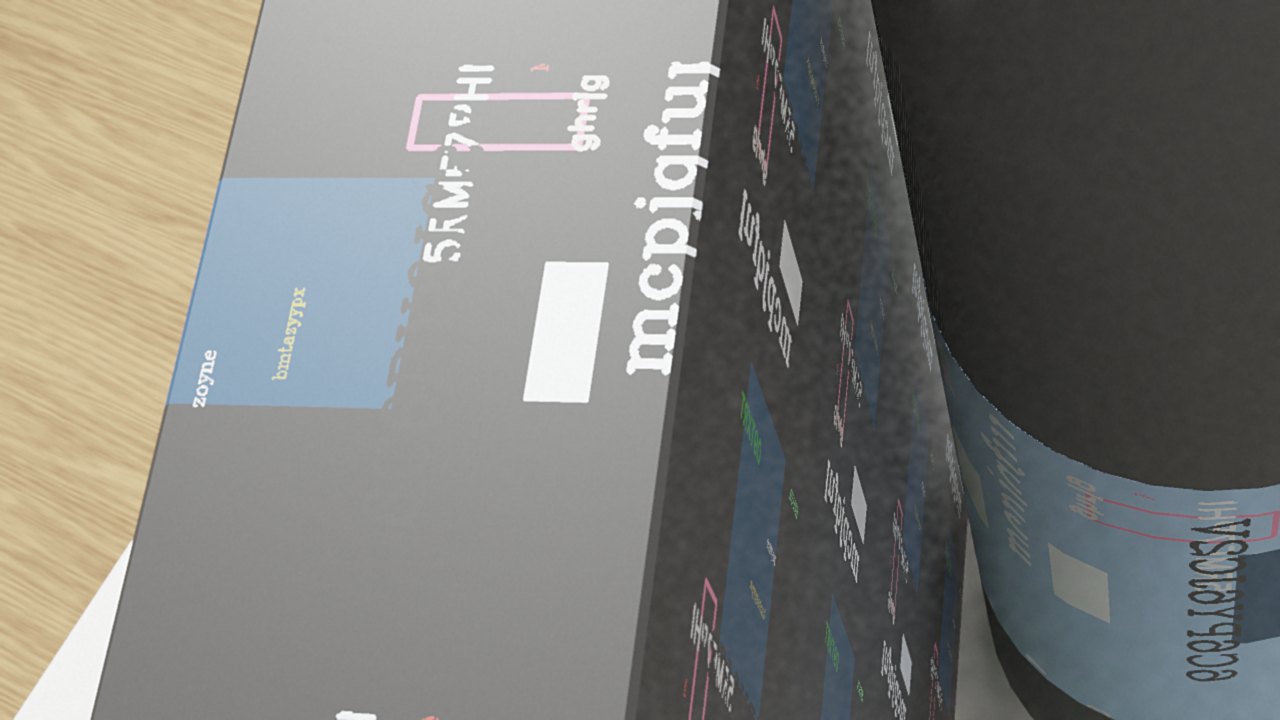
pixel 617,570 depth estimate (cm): 20.3
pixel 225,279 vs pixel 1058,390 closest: pixel 225,279
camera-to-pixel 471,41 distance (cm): 23.4
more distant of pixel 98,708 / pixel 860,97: pixel 860,97
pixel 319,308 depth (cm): 22.2
